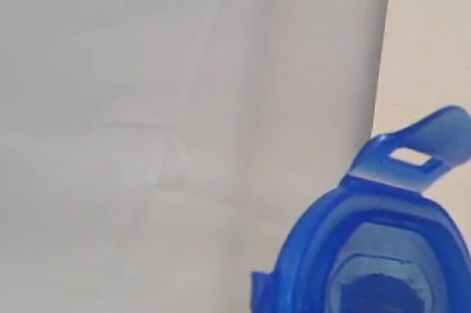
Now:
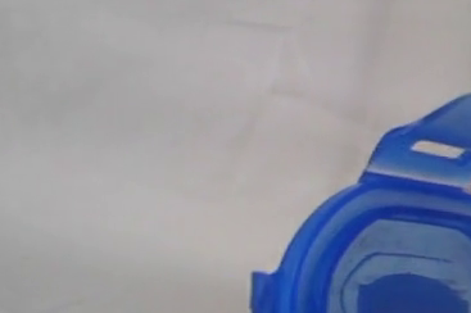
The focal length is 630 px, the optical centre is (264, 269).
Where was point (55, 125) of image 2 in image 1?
out of view
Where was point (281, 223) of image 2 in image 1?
[179, 311]
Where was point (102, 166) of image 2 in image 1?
out of view
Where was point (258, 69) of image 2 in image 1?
[142, 166]
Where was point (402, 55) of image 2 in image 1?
[278, 144]
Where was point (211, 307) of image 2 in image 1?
out of view
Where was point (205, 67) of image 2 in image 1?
[90, 168]
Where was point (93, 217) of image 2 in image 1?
out of view
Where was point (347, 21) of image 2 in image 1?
[223, 116]
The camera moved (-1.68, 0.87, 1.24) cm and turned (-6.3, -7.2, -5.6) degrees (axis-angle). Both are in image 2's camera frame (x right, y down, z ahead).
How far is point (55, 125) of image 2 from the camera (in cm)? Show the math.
Same point in image 1: out of view, so can't triangulate
Depth by eye ≈ 40.7 cm
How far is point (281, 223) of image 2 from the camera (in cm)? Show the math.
Same point in image 1: (179, 311)
Lens distortion: small
Corrected for the turn = (179, 311) rotated by (6.3, 7.2, 5.6) degrees = (258, 237)
Shift in x = 258 − 281 = -23 px
Pixels from centre = 258 − 264 = -6 px
Depth = (focal length × move right − pixels from centre × move ahead) / shift = (630 × (-1.68) − (-6) × 1.24) / (-23) = (-1058.4 − (-7.44)) / (-23) = -1050.96 / (-23) = 45.7 cm
